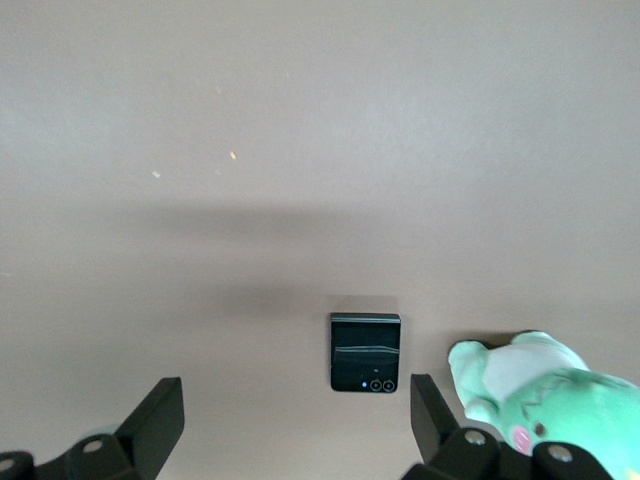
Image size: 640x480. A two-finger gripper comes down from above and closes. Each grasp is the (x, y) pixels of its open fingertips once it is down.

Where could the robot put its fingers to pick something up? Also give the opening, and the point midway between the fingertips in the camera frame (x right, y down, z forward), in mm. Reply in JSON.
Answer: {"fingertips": [[321, 350], [408, 352]], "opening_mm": 90, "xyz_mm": [44, 114, 399]}

